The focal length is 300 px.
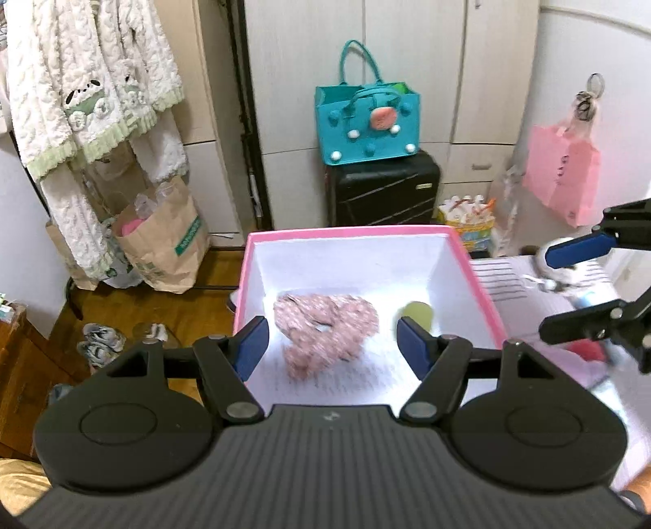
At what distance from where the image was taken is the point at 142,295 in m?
1.171

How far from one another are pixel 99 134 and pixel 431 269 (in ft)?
2.488

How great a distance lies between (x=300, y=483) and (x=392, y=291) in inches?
12.99

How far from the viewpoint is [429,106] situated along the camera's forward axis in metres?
0.934

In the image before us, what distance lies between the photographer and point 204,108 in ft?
3.048

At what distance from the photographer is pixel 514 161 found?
110.5cm

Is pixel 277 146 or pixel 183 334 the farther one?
pixel 183 334

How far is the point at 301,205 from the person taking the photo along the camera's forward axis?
44.87 inches

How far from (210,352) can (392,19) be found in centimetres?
99.0

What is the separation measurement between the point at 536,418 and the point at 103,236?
3.015 feet

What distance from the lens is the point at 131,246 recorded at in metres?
0.818

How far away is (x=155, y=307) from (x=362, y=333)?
3.744ft

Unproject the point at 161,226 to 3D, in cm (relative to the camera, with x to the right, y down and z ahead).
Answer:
(-53.5, -7.9, 86.9)

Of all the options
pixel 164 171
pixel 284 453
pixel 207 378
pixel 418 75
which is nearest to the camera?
pixel 284 453

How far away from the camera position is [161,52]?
0.650m

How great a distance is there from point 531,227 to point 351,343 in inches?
45.46

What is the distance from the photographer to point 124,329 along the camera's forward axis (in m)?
1.041

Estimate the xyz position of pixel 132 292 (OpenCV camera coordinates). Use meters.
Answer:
(-0.905, 0.188, 1.181)

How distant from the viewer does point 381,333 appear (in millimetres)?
328

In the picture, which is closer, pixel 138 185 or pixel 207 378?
pixel 207 378

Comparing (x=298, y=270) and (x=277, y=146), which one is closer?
(x=298, y=270)

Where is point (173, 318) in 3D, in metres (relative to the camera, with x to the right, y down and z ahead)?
(-0.628, 0.270, 1.101)

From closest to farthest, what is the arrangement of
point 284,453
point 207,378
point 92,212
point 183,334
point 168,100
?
1. point 284,453
2. point 207,378
3. point 92,212
4. point 168,100
5. point 183,334
